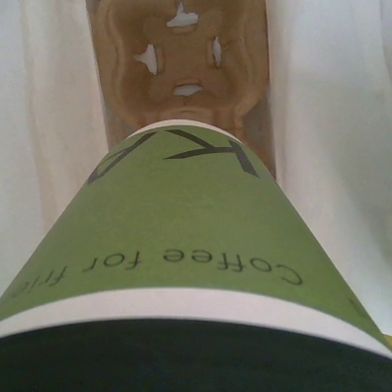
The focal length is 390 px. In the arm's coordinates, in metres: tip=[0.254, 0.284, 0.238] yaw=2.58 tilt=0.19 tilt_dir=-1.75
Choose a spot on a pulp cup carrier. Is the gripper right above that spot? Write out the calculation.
Pulp cup carrier: pixel (179, 35)
Where the gripper would land: (188, 168)
Gap right in the picture ≈ -0.006 m
Gap up in the picture ≈ 0.096 m
Picture right, in the arm's axes = (cos(yaw), sin(yaw)) = (cos(2.58), sin(2.58)) = (-0.846, 0.533)
Picture up, in the arm's axes = (-sin(yaw), cos(yaw)) = (-0.533, -0.846)
Move = gap right × picture right + gap up × picture up = -0.006 × (-0.846, 0.533) + 0.096 × (-0.533, -0.846) = (-0.046, -0.084) m
New position = tip + move = (0.254, 0.284) + (-0.046, -0.084) = (0.208, 0.200) m
Length of the move = √((-0.046)² + (-0.084)²) = 0.096 m
Lined up (within 0.02 m)? 0.096 ≥ 0.02, so no
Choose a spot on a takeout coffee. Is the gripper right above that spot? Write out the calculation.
Takeout coffee: pixel (179, 253)
Where the gripper would land: (188, 168)
Gap right in the picture ≈ 0.003 m
Gap up in the picture ≈ 0.033 m, after correcting for the viewing angle (in raw pixels, the point is below the landing spot)
Picture right, in the arm's axes = (cos(yaw), sin(yaw)) = (cos(2.58), sin(2.58)) = (-0.846, 0.533)
Picture up, in the arm's axes = (-sin(yaw), cos(yaw)) = (-0.533, -0.846)
Move = gap right × picture right + gap up × picture up = 0.003 × (-0.846, 0.533) + 0.033 × (-0.533, -0.846) = (-0.020, -0.026) m
New position = tip + move = (0.254, 0.284) + (-0.020, -0.026) = (0.234, 0.258) m
Length of the move = √((-0.020)² + (-0.026)²) = 0.033 m
Lined up (within 0.02 m)? 0.033 ≥ 0.02, so no
